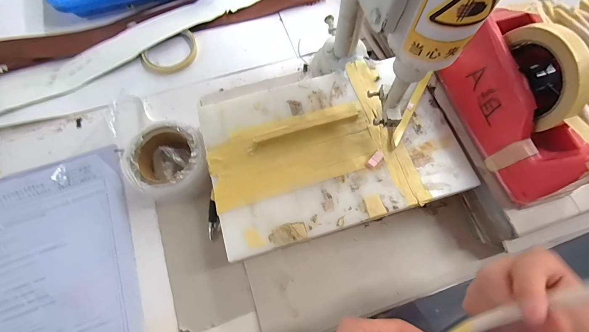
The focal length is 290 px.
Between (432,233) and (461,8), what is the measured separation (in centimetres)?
28.7

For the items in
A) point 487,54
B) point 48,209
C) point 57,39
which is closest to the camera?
point 487,54

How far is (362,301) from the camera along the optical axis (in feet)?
1.140

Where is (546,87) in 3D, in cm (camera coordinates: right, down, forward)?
(25.0, -7.8, 29.1)

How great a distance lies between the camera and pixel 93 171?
0.411 meters

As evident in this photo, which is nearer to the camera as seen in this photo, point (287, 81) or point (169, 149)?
point (169, 149)

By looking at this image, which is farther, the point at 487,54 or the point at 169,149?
the point at 169,149

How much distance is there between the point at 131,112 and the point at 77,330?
0.289 m

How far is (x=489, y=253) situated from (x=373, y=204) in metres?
0.167

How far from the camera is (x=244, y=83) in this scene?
18.22 inches

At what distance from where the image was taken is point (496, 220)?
1.127 ft

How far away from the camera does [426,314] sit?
15.91 inches

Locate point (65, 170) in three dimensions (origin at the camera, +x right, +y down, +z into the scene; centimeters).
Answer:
(-32.1, 0.6, 41.0)

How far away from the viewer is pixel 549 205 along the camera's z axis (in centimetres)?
33.2

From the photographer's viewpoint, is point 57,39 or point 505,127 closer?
point 505,127

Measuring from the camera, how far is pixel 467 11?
0.178 metres

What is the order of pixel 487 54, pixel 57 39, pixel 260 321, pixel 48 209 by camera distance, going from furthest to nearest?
pixel 57 39 > pixel 48 209 > pixel 260 321 > pixel 487 54

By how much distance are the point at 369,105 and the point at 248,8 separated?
0.973 feet

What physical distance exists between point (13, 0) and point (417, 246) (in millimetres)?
756

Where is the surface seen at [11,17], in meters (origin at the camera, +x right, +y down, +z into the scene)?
(-0.468, -0.246, 0.484)

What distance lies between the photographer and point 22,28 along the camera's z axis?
1.573ft

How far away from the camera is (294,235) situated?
321mm

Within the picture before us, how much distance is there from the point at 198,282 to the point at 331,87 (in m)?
0.299
